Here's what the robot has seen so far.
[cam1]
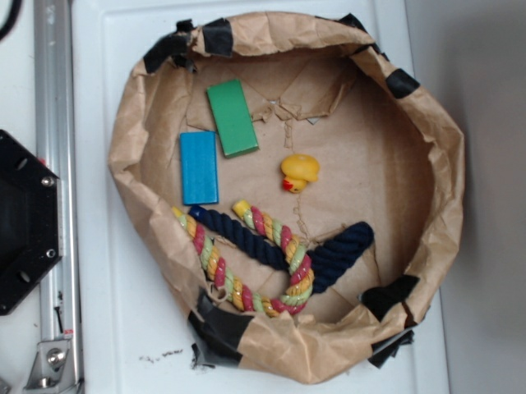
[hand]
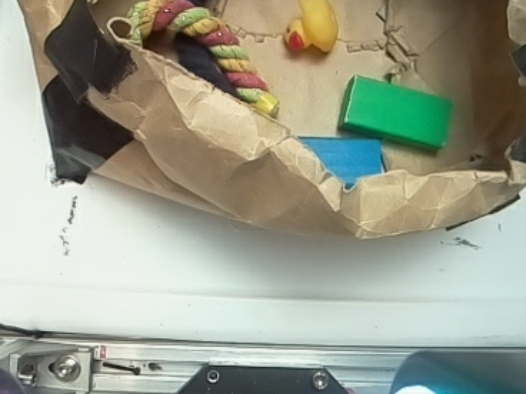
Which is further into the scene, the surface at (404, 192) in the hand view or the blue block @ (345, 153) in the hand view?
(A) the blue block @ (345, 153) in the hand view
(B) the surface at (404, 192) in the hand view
(A)
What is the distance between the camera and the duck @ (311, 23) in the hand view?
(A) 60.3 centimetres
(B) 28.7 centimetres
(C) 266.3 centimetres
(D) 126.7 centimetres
(B)
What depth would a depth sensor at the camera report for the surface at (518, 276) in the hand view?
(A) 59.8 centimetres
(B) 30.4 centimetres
(B)
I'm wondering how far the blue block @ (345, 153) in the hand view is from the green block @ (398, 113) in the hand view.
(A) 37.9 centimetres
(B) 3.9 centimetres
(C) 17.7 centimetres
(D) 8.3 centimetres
(B)
